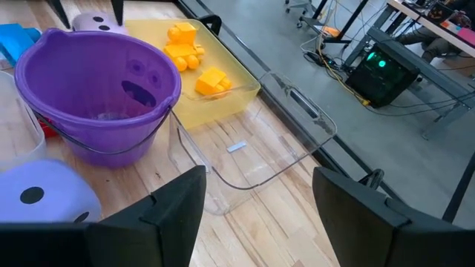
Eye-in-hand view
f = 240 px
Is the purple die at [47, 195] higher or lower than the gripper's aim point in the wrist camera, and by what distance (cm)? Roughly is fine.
down: 8 cm
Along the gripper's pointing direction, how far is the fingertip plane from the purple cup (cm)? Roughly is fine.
26 cm
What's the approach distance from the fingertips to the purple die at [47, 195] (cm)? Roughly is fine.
10 cm
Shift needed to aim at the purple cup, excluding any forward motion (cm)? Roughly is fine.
left: 22 cm, up: 1 cm
